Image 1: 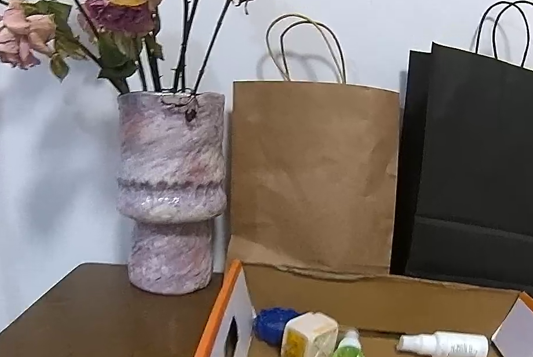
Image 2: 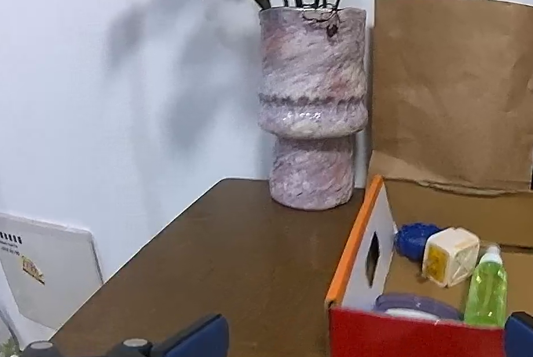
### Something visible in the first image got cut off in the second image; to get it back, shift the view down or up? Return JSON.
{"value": "up"}

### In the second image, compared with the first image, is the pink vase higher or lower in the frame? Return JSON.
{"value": "higher"}

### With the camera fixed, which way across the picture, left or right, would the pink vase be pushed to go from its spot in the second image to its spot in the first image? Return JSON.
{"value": "left"}

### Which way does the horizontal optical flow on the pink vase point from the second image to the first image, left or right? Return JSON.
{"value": "left"}

